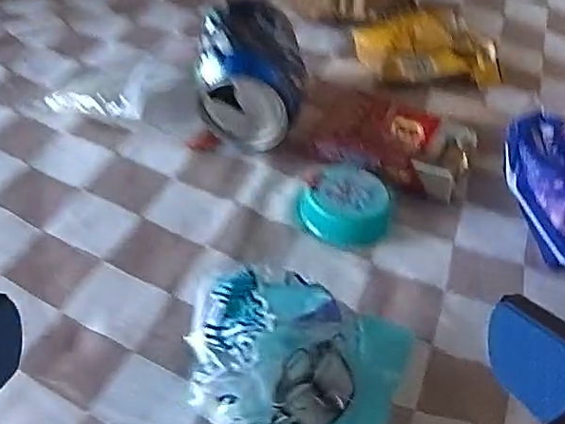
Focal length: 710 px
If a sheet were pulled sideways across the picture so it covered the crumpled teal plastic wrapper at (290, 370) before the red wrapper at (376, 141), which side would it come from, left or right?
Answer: left
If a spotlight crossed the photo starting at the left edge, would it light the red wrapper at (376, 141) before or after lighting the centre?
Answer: after
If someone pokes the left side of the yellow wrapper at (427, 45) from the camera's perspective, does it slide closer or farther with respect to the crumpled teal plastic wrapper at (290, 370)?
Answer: farther
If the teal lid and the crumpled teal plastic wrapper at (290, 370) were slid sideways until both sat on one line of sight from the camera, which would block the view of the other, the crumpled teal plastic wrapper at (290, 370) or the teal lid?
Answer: the crumpled teal plastic wrapper
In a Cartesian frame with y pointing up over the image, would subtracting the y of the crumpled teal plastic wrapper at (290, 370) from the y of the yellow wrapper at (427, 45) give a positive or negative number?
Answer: positive
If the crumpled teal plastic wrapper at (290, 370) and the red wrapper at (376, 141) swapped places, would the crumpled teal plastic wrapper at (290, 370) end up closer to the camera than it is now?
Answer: no
